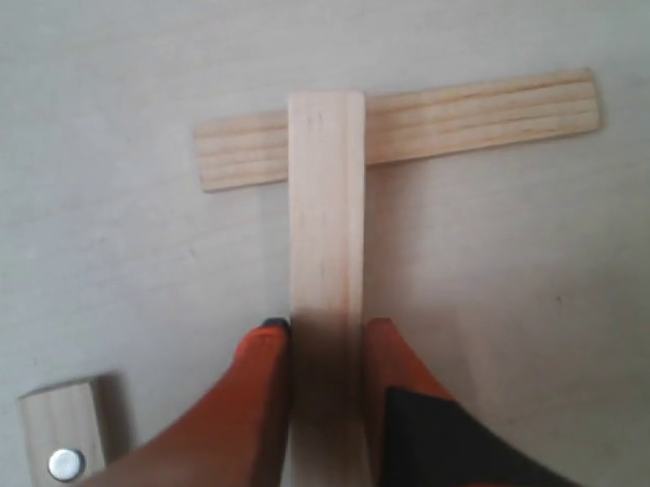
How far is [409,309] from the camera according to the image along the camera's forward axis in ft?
0.45

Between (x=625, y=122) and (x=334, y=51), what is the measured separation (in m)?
0.09

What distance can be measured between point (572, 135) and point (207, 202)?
0.328 feet

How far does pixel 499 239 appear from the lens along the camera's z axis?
0.461 ft

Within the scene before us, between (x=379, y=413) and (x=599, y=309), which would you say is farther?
(x=599, y=309)

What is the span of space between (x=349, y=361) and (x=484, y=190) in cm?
6.3

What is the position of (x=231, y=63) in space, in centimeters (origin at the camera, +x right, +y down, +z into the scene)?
(-2.5, -4.9, 13.6)

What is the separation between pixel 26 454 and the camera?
0.13 metres

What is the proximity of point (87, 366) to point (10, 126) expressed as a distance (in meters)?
0.06

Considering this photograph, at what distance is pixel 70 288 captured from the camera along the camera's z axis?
0.13 m

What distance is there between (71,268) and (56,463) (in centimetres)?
4.6

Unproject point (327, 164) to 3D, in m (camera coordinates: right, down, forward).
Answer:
(0.001, -0.017, 0.109)

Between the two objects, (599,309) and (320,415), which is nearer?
(320,415)

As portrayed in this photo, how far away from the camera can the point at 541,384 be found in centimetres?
14.0

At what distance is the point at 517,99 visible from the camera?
0.441 ft

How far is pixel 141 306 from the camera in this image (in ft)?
0.43

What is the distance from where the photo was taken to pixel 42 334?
130mm

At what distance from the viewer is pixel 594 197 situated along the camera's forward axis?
0.14 meters

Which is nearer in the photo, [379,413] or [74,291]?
[379,413]

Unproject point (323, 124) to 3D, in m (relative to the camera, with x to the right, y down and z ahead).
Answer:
(0.000, -0.026, 0.108)

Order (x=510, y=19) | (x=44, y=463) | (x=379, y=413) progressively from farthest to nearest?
(x=510, y=19) > (x=44, y=463) > (x=379, y=413)

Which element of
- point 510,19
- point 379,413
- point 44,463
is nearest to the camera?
point 379,413

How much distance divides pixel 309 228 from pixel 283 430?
4.2cm
